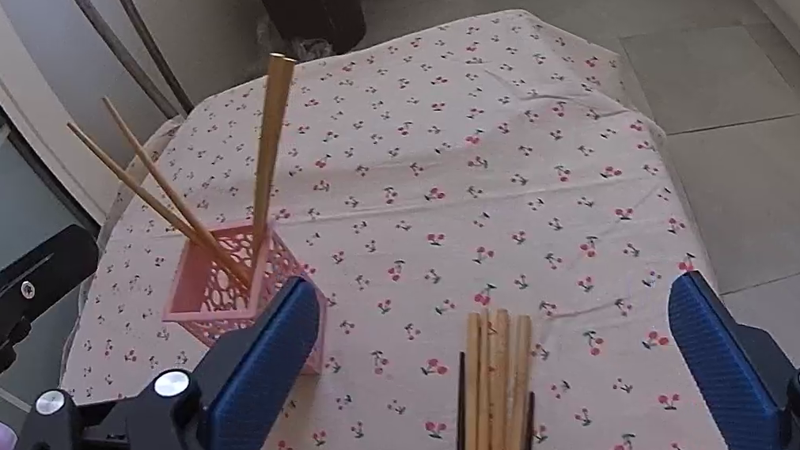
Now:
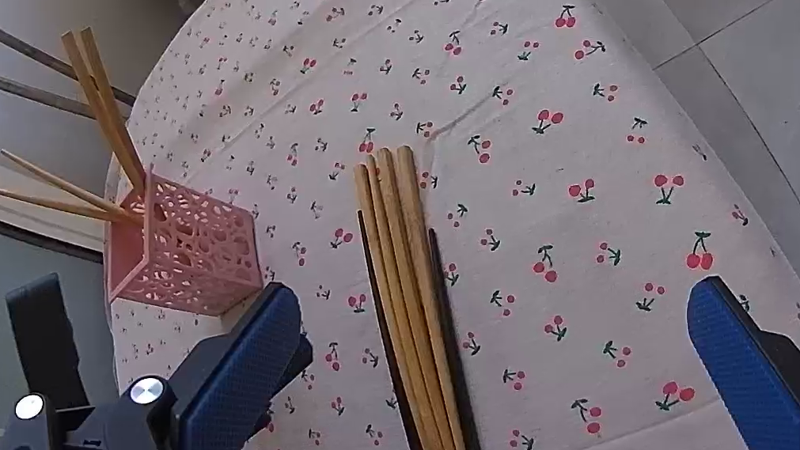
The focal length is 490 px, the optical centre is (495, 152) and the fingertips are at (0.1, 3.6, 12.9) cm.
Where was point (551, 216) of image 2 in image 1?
[640, 413]
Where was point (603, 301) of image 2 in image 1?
out of view
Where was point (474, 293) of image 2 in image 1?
out of view
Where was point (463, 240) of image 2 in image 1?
[560, 410]
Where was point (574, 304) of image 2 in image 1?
out of view
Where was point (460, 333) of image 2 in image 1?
out of view
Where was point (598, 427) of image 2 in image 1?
out of view
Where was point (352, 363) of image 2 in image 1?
out of view
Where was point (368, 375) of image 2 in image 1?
out of view
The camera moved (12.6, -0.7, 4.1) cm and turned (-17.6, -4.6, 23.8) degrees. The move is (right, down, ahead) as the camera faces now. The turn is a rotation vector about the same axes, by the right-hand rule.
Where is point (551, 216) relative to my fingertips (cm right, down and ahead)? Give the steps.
Match in image 1: (640, 413)
Lens distortion: too large to triangulate
Estimated depth ≈ 24.6 cm
Right of the camera = (x − centre x) × depth ÷ focal length = (551 − 495) × 24.6 ÷ 490 = 2.8 cm
Down from the camera = (y − centre y) × depth ÷ focal length = (216 − 152) × 24.6 ÷ 490 = 3.2 cm
Offset = (right, down, depth) − fingertips = (2.8, 3.2, 24.6) − (0.1, 3.6, 12.9) = (2.7, -0.4, 11.7) cm
Would closing now pinch that exact spot? no
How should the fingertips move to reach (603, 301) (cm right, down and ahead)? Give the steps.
Match in image 1: out of view, so can't triangulate
Estimated depth ≈ 22.0 cm
Right of the camera ≈ 5.1 cm
Down from the camera ≈ 7.1 cm
Offset = (right, down, depth) − fingertips = (5.1, 7.1, 22.0) − (0.1, 3.6, 12.9) = (5.0, 3.5, 9.1) cm
Would closing now pinch that exact spot? no
